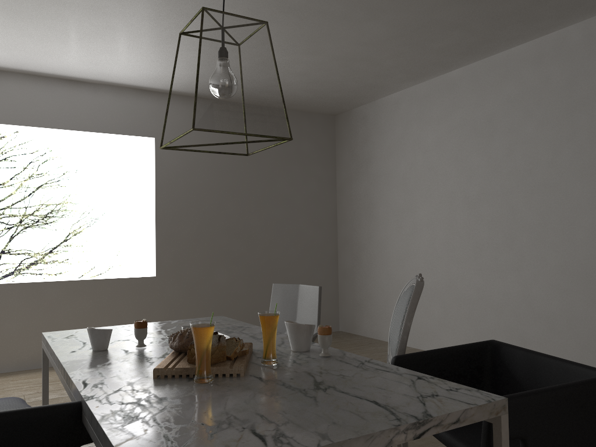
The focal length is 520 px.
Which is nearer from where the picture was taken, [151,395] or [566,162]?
[151,395]

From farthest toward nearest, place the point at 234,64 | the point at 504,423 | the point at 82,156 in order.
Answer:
1. the point at 82,156
2. the point at 234,64
3. the point at 504,423

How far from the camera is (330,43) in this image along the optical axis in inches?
144

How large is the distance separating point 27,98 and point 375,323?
3.70 m

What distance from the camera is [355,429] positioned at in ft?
3.46

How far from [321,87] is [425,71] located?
93cm

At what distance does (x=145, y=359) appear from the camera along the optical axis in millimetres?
1729

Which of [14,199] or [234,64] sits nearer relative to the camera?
[234,64]

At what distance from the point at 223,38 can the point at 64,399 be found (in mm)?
2753

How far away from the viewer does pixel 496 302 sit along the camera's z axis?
12.8 ft

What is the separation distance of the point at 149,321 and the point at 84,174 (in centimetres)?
149

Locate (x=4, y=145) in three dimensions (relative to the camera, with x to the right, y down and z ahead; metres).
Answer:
(-2.53, -0.67, 4.44)

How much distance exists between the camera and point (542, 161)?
3588 mm

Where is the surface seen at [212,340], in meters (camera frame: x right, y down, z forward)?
(-0.24, 0.33, 1.44)

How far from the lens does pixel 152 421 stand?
1124 millimetres

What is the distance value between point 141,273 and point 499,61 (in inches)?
144

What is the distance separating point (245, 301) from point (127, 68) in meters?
2.38

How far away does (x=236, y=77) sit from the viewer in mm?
1456

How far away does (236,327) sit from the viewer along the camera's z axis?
2360mm

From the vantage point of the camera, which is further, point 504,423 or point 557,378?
point 557,378

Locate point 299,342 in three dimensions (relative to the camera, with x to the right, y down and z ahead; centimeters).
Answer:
(1, 42, 180)

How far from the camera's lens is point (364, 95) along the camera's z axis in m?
4.95

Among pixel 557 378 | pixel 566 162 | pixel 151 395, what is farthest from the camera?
pixel 566 162
